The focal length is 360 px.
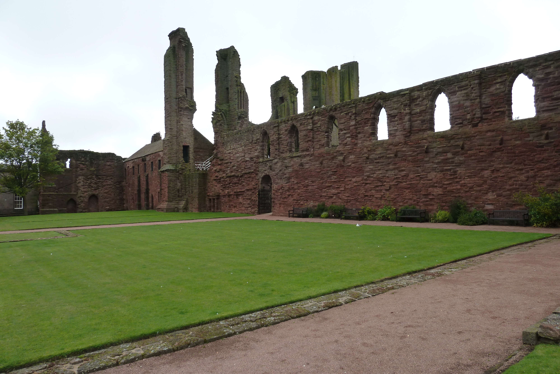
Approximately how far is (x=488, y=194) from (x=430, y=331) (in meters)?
13.2

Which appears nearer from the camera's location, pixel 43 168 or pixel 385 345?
pixel 385 345

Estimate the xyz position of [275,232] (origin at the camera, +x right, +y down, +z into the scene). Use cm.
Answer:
(-16, 159, 1266)

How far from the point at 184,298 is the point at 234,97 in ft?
99.4

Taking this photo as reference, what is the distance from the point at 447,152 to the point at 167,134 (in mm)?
23755

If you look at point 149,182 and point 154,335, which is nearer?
point 154,335

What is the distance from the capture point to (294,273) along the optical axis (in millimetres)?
6004

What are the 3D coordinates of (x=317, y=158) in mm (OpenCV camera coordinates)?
(2256, -1740, 21844)

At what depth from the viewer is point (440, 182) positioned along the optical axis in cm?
1625

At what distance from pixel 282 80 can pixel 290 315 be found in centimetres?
3047

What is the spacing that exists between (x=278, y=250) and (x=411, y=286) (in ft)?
12.1

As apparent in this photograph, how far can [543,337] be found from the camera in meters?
3.13

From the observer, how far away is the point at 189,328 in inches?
149

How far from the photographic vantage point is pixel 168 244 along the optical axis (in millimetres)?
9859

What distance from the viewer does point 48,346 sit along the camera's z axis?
329 centimetres

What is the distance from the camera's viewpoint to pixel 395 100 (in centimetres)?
1805

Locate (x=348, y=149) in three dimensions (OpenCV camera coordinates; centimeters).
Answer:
(384, -208, 2005)

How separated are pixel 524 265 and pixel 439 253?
161cm

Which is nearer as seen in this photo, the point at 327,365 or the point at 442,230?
the point at 327,365

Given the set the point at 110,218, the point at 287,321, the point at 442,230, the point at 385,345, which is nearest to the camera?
the point at 385,345

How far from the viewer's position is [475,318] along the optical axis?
393 centimetres

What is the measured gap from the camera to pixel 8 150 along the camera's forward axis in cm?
3197

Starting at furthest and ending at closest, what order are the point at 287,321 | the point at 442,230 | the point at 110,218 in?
1. the point at 110,218
2. the point at 442,230
3. the point at 287,321
